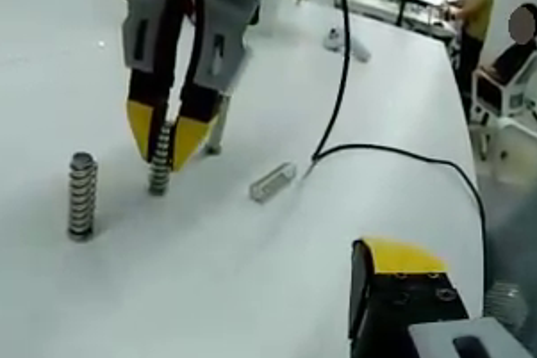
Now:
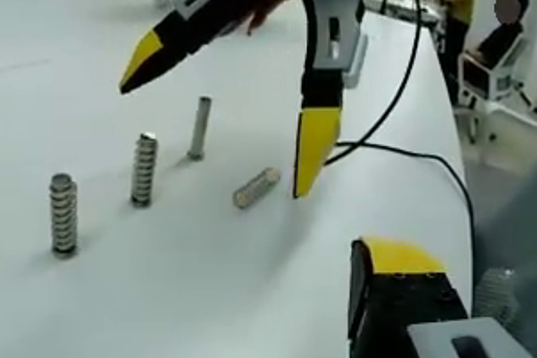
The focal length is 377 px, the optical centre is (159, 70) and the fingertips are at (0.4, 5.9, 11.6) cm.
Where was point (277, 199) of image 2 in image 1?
[292, 195]
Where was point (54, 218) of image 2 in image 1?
[72, 198]
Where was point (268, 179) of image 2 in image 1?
[285, 174]
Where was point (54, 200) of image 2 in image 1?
[73, 179]
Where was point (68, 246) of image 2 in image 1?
[84, 229]
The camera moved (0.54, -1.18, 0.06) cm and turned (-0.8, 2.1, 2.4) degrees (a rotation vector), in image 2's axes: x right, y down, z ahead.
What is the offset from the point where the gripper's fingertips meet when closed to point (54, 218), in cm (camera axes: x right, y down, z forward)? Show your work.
Same point in image 1: (72, 198)
Lens distortion: too large to triangulate
Estimated depth ≈ 19.8 cm
Right of the camera ≈ -6.0 cm
Down from the camera ≈ 8.4 cm
From the fingertips = (right, down, depth) − fingertips = (-6.0, 8.4, 19.8) − (0.4, 5.9, 11.6) = (-6.4, 2.5, 8.2) cm
Between the fingers? no
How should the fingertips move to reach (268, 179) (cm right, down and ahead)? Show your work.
Same point in image 1: (285, 174)
Lens distortion: too large to triangulate
Estimated depth ≈ 29.4 cm
Right of the camera ≈ 9.0 cm
Down from the camera ≈ 9.0 cm
From the fingertips = (right, down, depth) − fingertips = (9.0, 9.0, 29.4) − (0.4, 5.9, 11.6) = (8.6, 3.1, 17.8) cm
Between the fingers? no
